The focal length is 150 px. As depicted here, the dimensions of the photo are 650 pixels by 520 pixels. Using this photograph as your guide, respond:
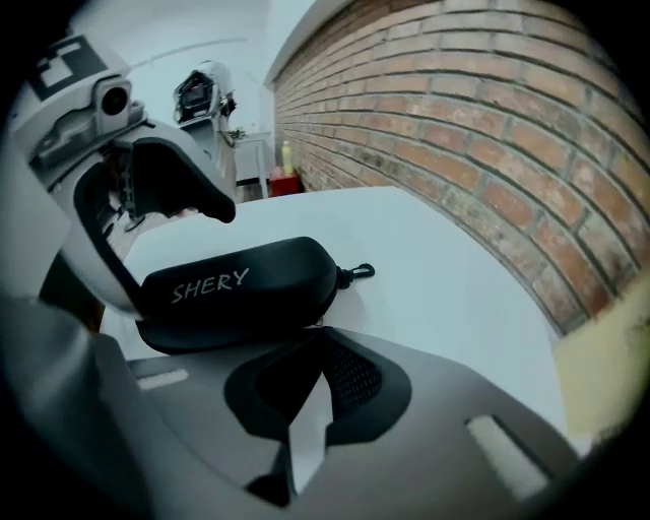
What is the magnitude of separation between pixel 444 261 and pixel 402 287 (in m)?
0.098

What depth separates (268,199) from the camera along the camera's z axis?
0.268m

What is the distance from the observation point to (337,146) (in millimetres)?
588

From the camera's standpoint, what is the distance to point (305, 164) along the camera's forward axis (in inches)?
38.49

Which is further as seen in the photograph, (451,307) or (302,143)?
(302,143)

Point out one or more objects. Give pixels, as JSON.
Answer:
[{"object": "case", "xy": [239, 289]}]

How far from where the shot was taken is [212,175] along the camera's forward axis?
96 mm

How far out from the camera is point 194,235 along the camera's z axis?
0.620 feet

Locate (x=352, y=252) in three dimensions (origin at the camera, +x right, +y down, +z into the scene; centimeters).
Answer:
(3.5, -0.2, 18.9)

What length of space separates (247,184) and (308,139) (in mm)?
1744

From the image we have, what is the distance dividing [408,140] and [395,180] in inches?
4.42

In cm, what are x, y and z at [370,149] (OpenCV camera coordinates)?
(14.8, -33.8, 43.3)

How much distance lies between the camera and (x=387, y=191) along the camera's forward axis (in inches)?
13.55

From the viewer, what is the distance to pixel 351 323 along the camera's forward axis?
0.416ft

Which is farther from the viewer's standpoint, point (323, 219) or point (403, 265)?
point (323, 219)

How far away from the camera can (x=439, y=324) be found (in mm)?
125

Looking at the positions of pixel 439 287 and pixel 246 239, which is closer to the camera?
pixel 439 287

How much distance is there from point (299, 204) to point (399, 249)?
0.589 ft
